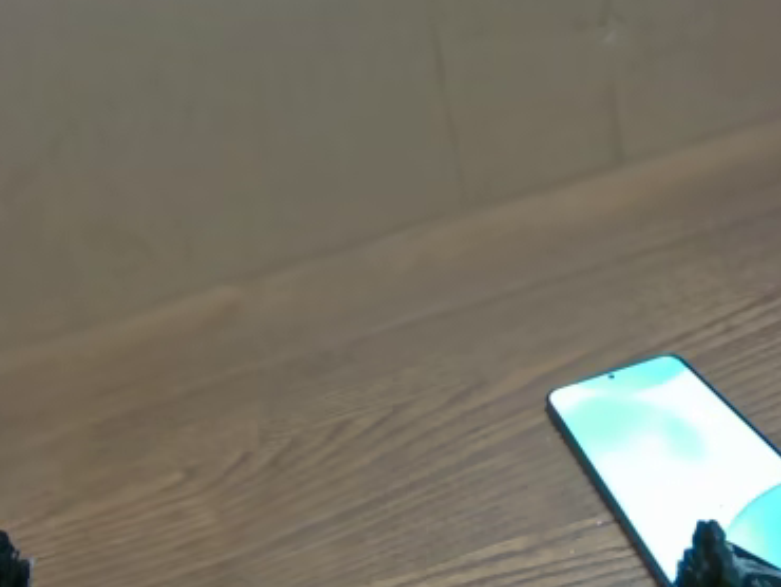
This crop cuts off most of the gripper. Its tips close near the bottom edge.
- What distance is the phone @ (684, 465) from the robot's fingertips (inches)?
- roughly 9.9 inches
